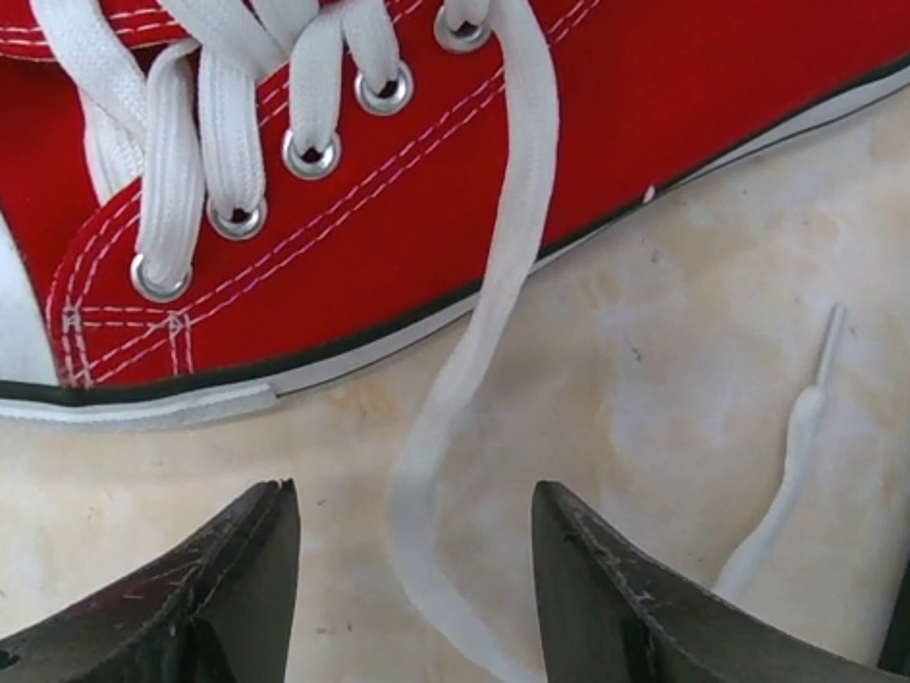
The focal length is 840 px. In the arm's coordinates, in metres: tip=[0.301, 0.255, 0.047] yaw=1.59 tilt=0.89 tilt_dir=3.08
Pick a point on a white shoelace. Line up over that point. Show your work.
White shoelace: at (160, 141)
Spot straight below the gripper: (394, 484)
Offset right in the picture: about -0.041 m
Offset up in the picture: about 0.058 m
Picture right, in the arm's axes = (cos(yaw), sin(yaw)) = (cos(1.59), sin(1.59)) = (-0.019, 1.000)
Picture up, in the arm's axes = (-sin(yaw), cos(yaw)) = (-1.000, -0.019)
Move = offset right * picture right + offset up * picture up = -0.041 * (-0.019, 1.000) + 0.058 * (-1.000, -0.019) = (-0.057, -0.042) m
Target = tip + move = (0.301, 0.255) + (-0.057, -0.042) = (0.244, 0.213) m
Length of the move = sqrt((-0.057)^2 + (-0.042)^2) = 0.071 m
Already lined up (within 0.02 m)? 0.071 >= 0.02, so no
